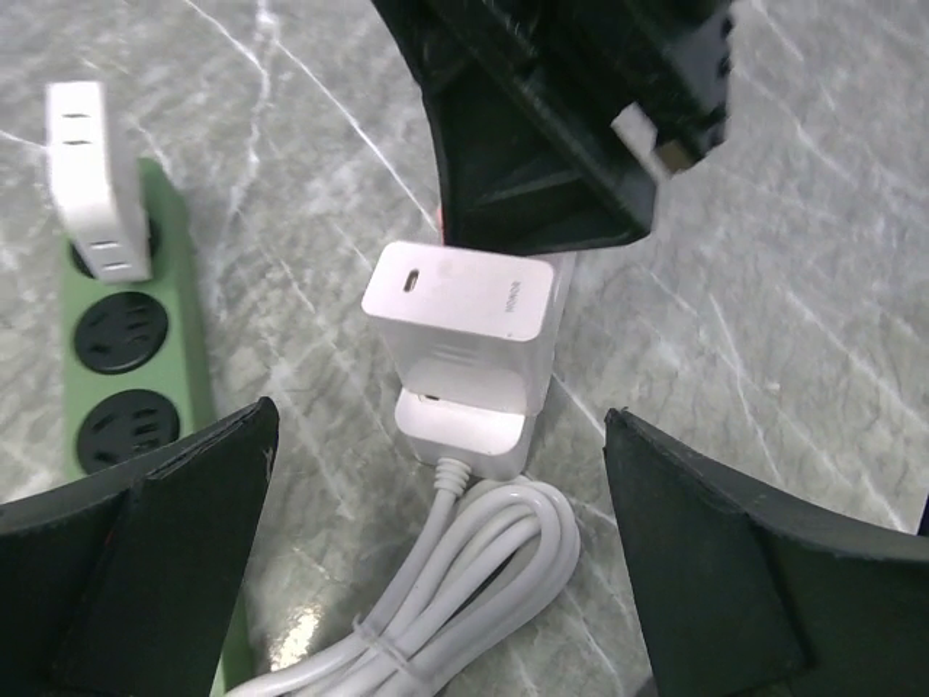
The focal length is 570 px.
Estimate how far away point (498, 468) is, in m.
0.214
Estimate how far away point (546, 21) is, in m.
0.117
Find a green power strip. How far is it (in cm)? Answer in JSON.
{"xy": [176, 373], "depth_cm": 21.9}
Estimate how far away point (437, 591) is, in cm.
18.9
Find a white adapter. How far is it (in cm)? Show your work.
Pixel: (92, 163)
Endpoints: (75, 82), (113, 282)
Span in pixels = √((113 − 75)² + (282 − 82)²) = 204 px
True span ≈ 7.1 cm
Distance = focal length × true span / span in pixels = 570 × 7.1 / 204 = 19.8 cm
